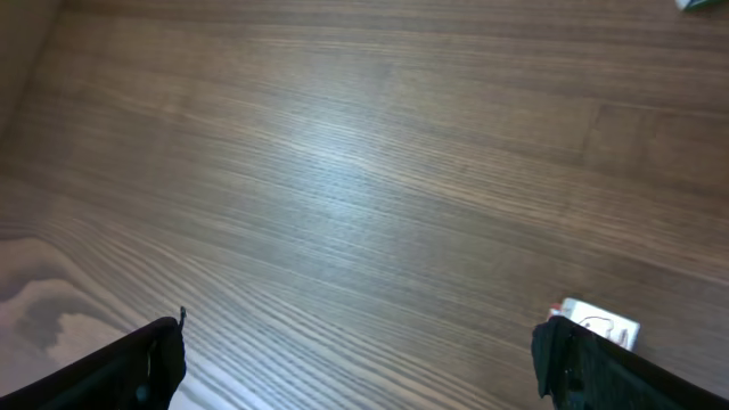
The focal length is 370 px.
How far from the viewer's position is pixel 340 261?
302 millimetres

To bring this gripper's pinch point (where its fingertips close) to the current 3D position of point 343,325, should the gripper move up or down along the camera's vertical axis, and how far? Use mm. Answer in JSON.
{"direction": "down", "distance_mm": 60}

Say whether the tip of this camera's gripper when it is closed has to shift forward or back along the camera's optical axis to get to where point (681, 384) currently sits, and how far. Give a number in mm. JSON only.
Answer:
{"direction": "back", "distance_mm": 34}

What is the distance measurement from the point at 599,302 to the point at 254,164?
0.30m

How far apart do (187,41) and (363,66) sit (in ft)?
0.69

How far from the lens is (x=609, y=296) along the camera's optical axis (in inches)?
9.60

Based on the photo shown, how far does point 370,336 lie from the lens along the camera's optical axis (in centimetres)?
28.4

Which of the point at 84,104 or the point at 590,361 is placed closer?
the point at 590,361

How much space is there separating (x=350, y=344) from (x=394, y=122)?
0.18m

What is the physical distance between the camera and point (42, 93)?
45.2 cm

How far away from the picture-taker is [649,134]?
0.839 feet

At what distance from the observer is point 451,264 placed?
27.7cm

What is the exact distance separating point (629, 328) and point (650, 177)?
12.0 centimetres

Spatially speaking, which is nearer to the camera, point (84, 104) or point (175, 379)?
point (175, 379)

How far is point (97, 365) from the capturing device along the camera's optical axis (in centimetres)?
6.8

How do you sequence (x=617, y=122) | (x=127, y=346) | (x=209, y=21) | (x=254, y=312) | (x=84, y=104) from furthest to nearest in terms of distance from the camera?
(x=84, y=104) → (x=209, y=21) → (x=254, y=312) → (x=617, y=122) → (x=127, y=346)

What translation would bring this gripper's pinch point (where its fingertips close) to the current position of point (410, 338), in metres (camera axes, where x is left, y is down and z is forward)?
(-0.035, 0.065, 0.180)

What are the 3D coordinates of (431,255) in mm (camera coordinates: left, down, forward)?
(-50, 38, 283)

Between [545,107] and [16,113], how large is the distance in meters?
0.60

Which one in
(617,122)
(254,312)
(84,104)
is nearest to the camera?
(617,122)

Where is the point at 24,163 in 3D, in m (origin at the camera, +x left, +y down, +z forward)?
(0.407, -0.051, 0.437)

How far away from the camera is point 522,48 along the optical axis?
11.55 inches

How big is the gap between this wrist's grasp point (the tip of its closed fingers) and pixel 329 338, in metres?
0.21

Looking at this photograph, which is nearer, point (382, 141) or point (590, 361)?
point (590, 361)

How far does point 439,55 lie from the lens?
31.2 cm

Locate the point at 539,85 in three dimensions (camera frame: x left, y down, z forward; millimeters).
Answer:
(-135, -93, 284)

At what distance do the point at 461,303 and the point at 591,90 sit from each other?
7.29 inches
